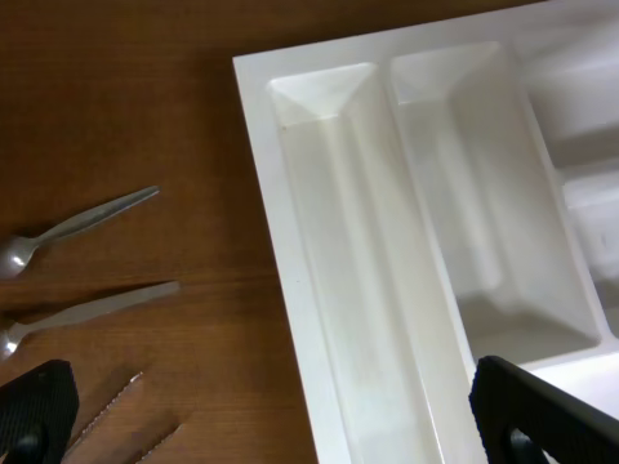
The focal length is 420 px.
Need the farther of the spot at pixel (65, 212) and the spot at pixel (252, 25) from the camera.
the spot at pixel (252, 25)
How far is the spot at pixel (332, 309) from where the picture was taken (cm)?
about 28.5cm
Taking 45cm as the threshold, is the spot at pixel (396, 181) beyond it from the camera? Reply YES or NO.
NO
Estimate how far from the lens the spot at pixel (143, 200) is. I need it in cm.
about 28.9cm
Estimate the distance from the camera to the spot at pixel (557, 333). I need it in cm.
about 26.8cm
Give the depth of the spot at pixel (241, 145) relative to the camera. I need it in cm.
about 30.4cm
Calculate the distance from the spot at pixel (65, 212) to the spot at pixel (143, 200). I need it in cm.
about 5.6cm
